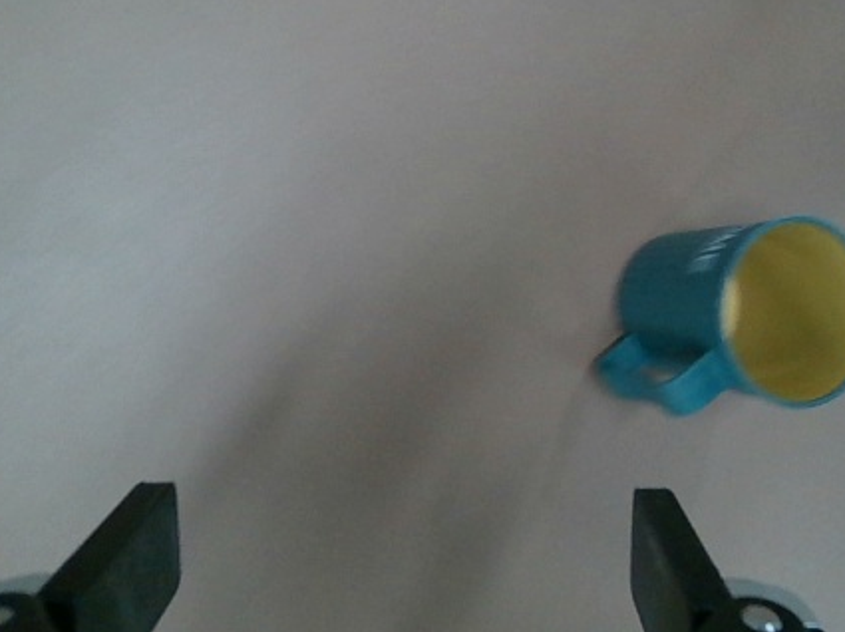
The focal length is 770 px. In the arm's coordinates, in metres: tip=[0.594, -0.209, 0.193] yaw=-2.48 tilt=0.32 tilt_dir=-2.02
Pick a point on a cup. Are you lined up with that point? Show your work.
Cup: pixel (754, 316)
Going straight down, the gripper lands at: (313, 369)
Error right in the image ≈ 0.228 m
Error up in the image ≈ 0.015 m
Image right, in the arm's axes = (cos(yaw), sin(yaw)) = (cos(-2.48), sin(-2.48)) = (-0.789, -0.614)
Image up, in the arm's axes = (-sin(yaw), cos(yaw)) = (0.614, -0.789)
Move = error right × image right + error up × image up = 0.228 × (-0.789, -0.614) + 0.015 × (0.614, -0.789) = (-0.171, -0.152) m
New position = tip + move = (0.594, -0.209) + (-0.171, -0.152) = (0.423, -0.361) m
Distance to move = √((-0.171)² + (-0.152)²) = 0.229 m
Lined up (within 0.02 m)? 0.229 ≥ 0.02, so no
